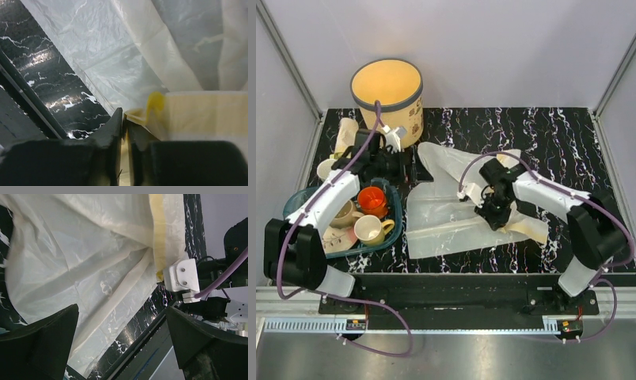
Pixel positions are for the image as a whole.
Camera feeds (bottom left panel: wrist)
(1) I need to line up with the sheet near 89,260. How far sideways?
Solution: 7.0 cm left
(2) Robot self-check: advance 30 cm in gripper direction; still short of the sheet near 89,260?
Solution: no
